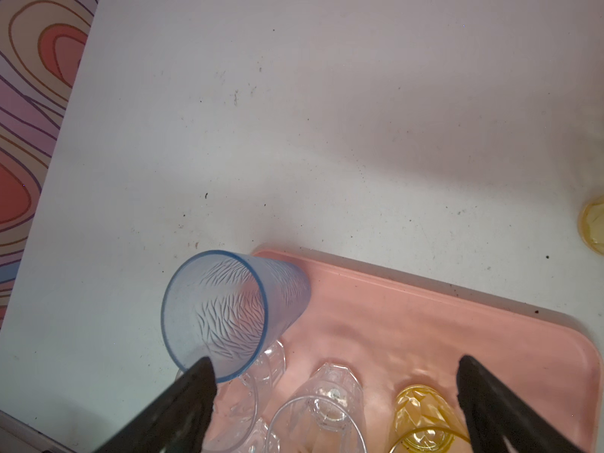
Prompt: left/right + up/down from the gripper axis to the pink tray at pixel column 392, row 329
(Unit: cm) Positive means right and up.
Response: (6.4, -13.5)

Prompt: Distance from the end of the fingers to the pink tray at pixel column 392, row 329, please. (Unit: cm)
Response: 20.8

